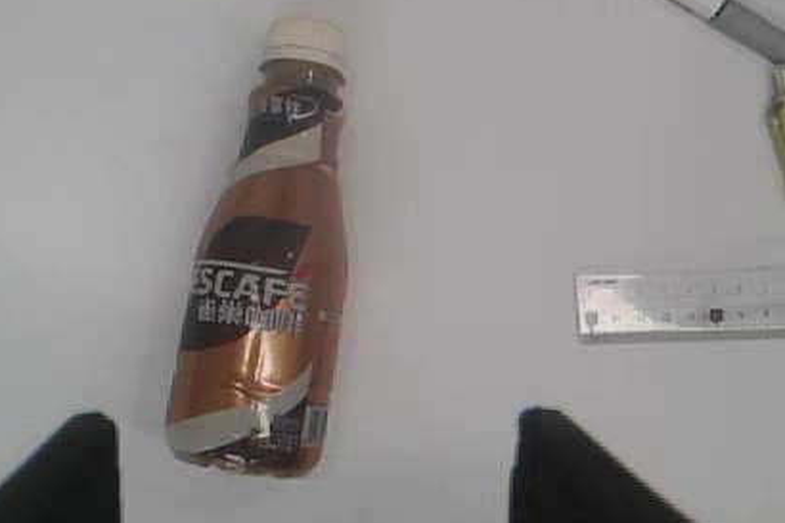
length the bottle seen at (269, 280) please
No need to be exact. Answer in a sentence.
From one end to the other, the bottle seen at (269, 280) is roughly 16 centimeters.
How wide does the bottle seen at (269, 280) measure? No need to be exact. Answer in a sentence.
Edge to edge, the bottle seen at (269, 280) spans 5 centimeters.
Say which is nearer to the lens: the bottle seen at (269, 280) or the ruler. Answer in a sentence.
In this photo, of the bottle seen at (269, 280) and the ruler, the one closer to the camera is the bottle.
